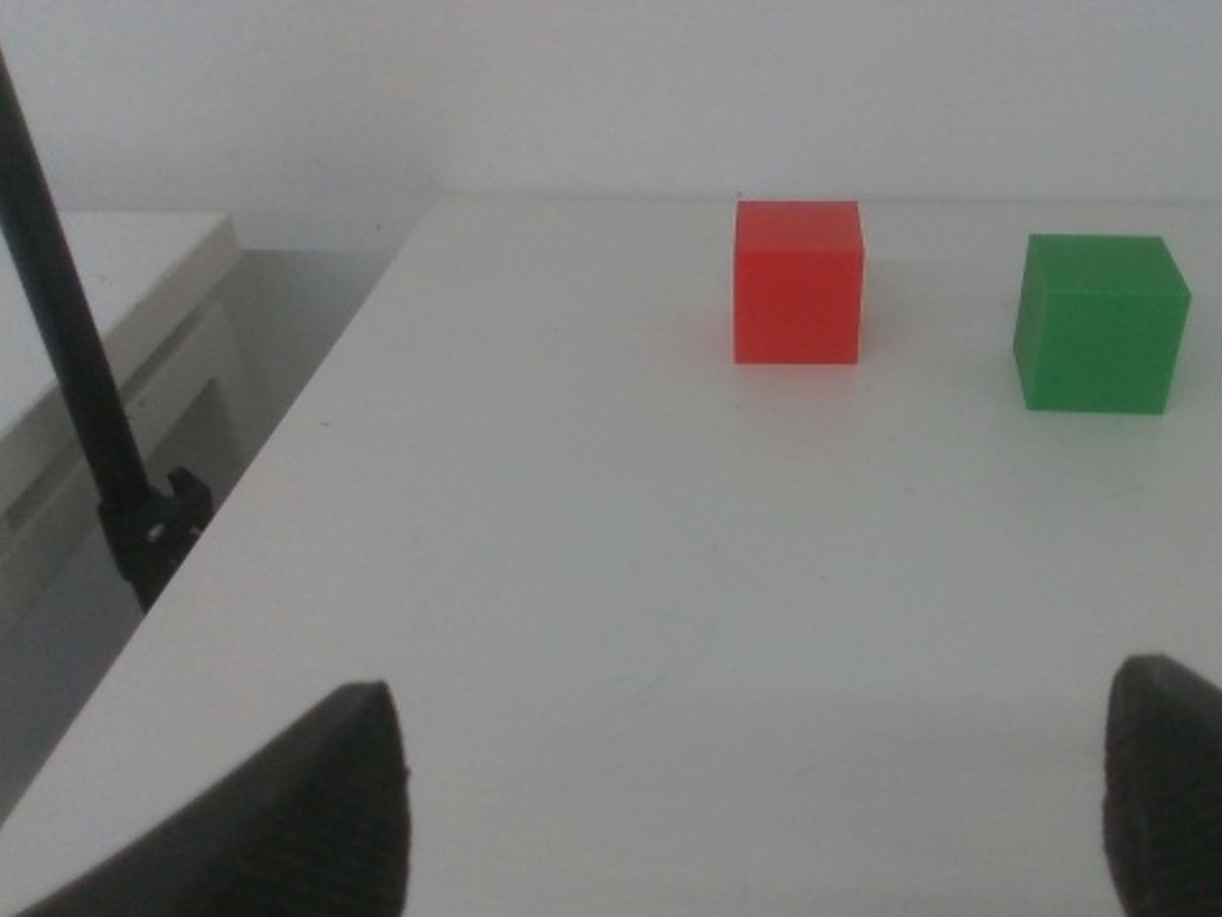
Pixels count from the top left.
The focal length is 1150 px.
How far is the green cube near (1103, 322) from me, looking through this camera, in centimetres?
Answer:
~41.5 centimetres
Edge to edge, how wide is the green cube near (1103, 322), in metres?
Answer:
~0.061 metres
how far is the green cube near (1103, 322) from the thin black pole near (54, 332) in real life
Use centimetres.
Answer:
~38.4 centimetres
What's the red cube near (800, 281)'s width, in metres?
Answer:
~0.050 metres
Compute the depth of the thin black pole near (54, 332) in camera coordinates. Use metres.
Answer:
~0.427 metres
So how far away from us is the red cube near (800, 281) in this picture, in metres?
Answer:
~0.453 metres
